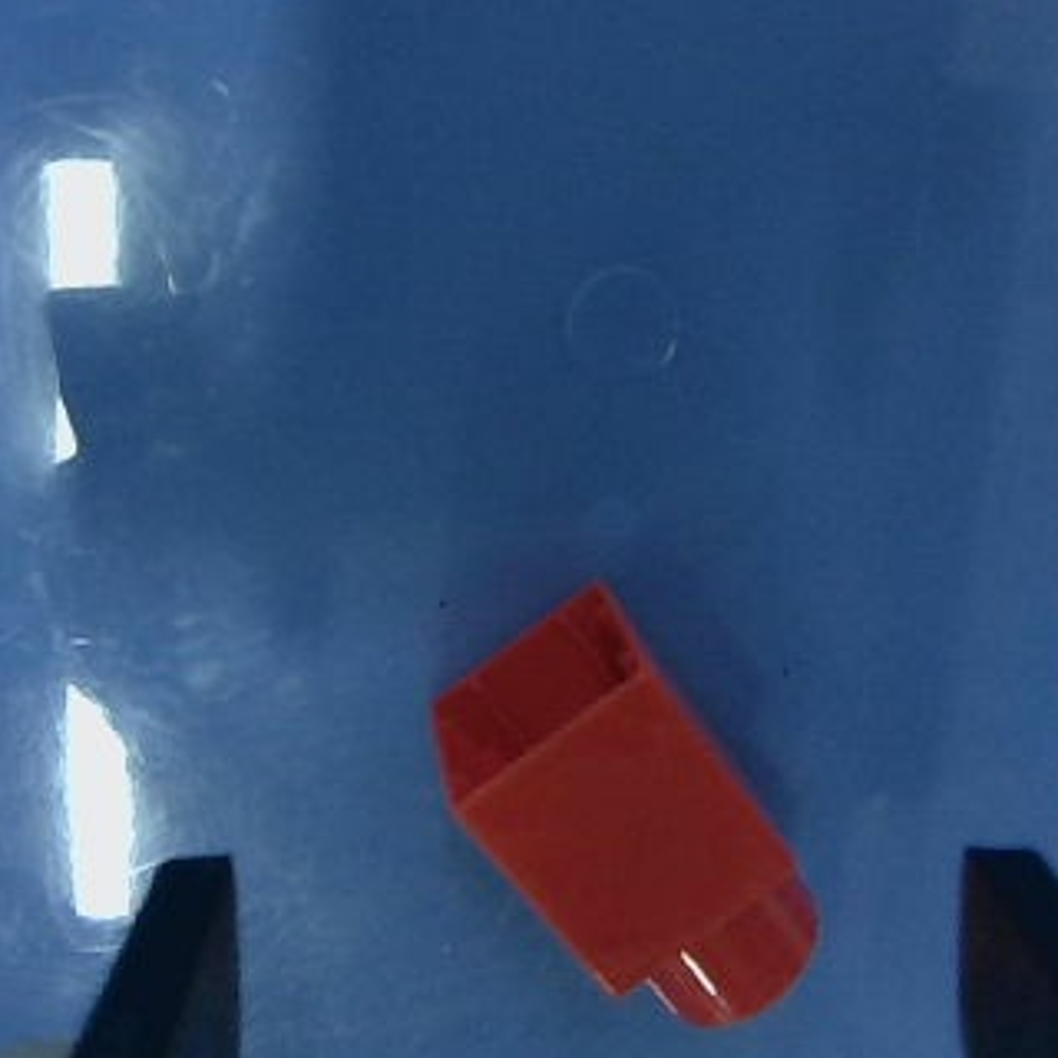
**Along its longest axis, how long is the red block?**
Judging from the image, the red block is about 0.06 m long.

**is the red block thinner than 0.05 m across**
Yes.

